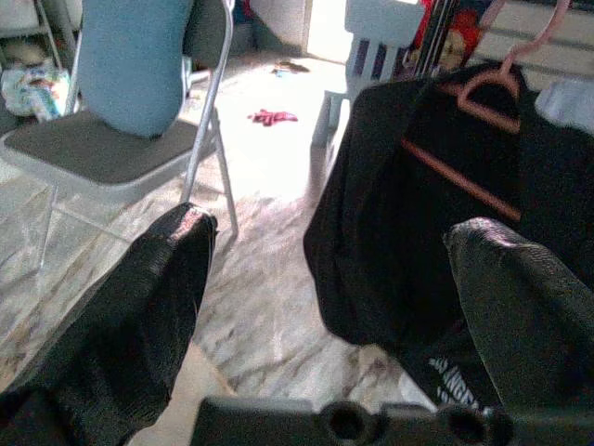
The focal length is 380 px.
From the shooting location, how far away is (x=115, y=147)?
82.8 centimetres

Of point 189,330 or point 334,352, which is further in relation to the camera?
point 334,352

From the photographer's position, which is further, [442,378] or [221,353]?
[221,353]

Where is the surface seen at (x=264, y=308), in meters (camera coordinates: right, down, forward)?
(-0.093, 0.237, 1.004)

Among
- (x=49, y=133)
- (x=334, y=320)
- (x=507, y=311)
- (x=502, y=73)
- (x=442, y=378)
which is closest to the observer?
(x=507, y=311)

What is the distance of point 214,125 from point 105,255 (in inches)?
20.66

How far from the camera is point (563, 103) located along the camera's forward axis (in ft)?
1.372

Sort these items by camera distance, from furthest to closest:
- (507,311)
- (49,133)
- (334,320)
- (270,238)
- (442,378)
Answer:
(270,238)
(49,133)
(334,320)
(442,378)
(507,311)

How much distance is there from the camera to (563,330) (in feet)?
0.206

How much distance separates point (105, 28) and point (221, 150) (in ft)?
1.181

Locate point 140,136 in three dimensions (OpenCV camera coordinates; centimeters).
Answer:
(-37.0, -19.6, 87.5)

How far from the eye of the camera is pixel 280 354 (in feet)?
2.995

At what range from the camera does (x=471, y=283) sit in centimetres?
9.1

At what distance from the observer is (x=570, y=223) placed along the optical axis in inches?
11.41

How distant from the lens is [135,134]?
876 mm

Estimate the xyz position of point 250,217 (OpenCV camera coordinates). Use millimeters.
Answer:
(-165, -7, 1275)

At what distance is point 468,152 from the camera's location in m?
0.374

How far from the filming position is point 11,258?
1037 millimetres

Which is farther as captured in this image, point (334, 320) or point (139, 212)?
point (139, 212)

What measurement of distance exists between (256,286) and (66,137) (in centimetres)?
59.0

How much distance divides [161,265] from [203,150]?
85.7 cm

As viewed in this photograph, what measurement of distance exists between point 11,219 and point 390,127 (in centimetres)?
122.8

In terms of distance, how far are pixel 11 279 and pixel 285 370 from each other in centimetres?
76.1
